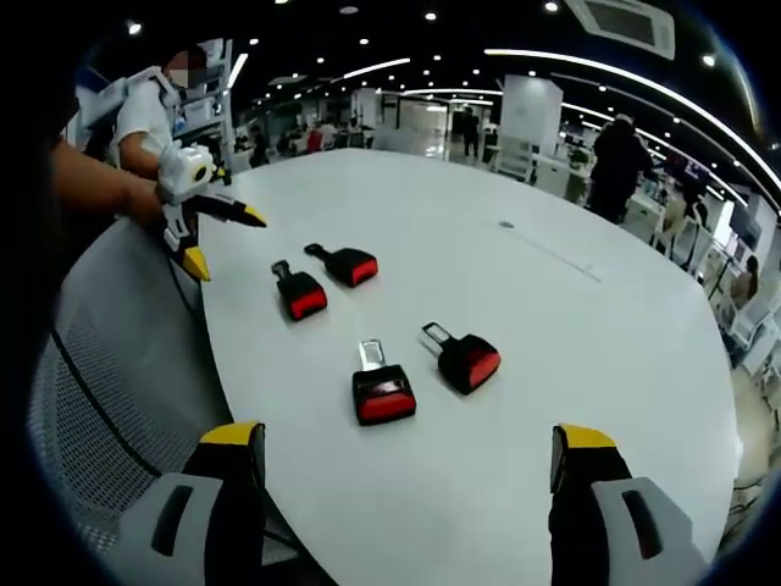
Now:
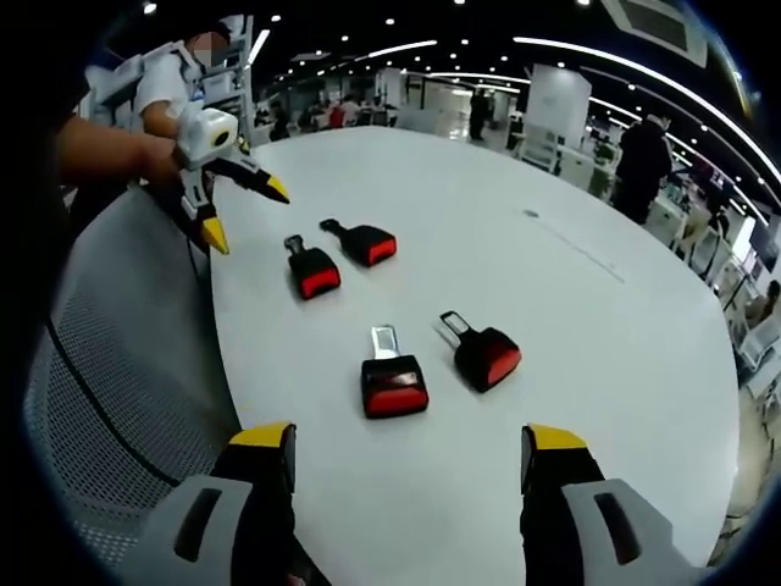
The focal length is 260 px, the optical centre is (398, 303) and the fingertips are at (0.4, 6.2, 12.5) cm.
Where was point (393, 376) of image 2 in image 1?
[381, 384]
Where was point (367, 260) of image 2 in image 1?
[351, 281]
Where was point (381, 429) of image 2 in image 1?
[373, 434]
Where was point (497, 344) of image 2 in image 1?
[476, 349]
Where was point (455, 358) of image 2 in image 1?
[438, 364]
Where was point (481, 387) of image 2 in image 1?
[465, 390]
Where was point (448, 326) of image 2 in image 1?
[430, 336]
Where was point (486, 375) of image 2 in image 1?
[468, 378]
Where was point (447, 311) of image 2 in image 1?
[428, 323]
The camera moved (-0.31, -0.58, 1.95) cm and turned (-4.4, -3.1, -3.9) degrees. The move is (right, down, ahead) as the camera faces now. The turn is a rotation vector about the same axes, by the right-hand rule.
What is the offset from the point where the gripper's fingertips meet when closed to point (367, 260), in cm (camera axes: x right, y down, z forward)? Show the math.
Match in image 1: (351, 281)
Lens distortion: small
Corrected for the turn = (351, 281) rotated by (4.4, 3.1, 3.9) degrees = (367, 258)
Parallax in y = 258 - 260 = -2 px, too small to triangulate
Depth: about 33.1 cm
Right of the camera = (x - centre x) * depth / focal length = (367 - 398) * 33.1 / 260 = -3.9 cm
Down from the camera = (y - centre y) * depth / focal length = (260 - 303) * 33.1 / 260 = -5.5 cm
Offset = (right, down, depth) - fingertips = (-3.9, -5.5, 33.1) - (0.4, 6.2, 12.5) = (-4.3, -11.7, 20.6) cm
If I closed now, would that point be between the fingertips? no
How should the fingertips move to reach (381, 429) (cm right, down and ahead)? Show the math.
Match in image 1: (373, 434)
Lens distortion: too large to triangulate
Depth: about 19.6 cm
Right of the camera: about -1.4 cm
Down from the camera: about 10.4 cm
Offset = (right, down, depth) - fingertips = (-1.4, 10.4, 19.6) - (0.4, 6.2, 12.5) = (-1.8, 4.2, 7.1) cm
If I closed now, would that point be between the fingertips? no
